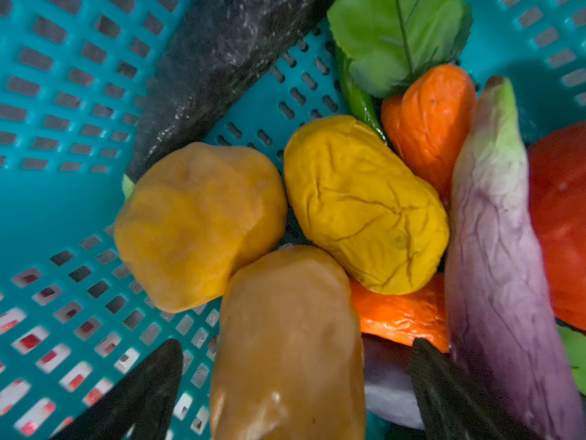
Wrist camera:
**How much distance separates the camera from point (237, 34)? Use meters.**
0.093 m

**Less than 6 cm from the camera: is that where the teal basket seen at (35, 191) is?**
no

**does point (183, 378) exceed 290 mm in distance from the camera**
no

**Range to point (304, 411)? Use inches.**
3.0 in

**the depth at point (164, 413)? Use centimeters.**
8.5 cm

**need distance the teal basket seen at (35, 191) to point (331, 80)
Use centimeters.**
14.6 cm

